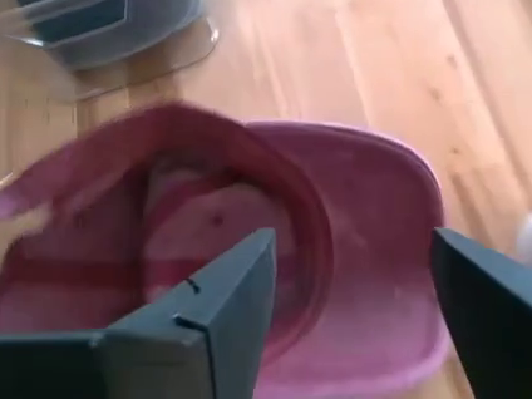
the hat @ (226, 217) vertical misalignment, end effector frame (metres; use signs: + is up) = -0.068
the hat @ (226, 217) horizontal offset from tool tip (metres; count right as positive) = -0.074
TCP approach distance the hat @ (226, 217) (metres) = 0.152
